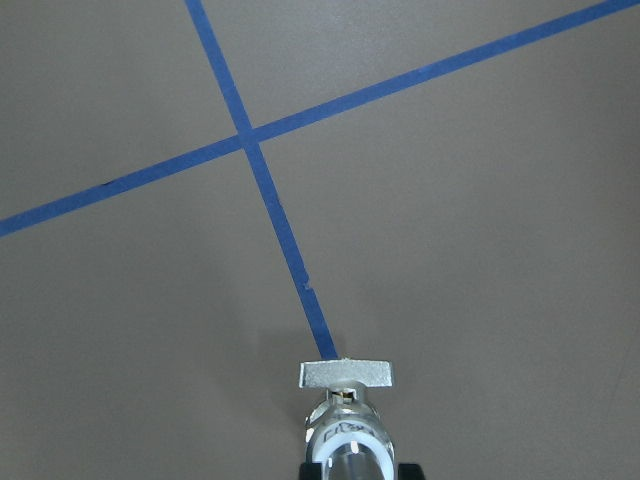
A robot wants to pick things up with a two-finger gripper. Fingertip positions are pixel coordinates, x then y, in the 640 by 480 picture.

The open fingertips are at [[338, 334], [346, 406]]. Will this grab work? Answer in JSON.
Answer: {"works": true}

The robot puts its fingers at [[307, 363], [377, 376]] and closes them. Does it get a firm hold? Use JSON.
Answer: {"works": false, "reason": "too_narrow"}

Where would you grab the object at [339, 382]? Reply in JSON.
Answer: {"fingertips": [[341, 335], [343, 406]]}

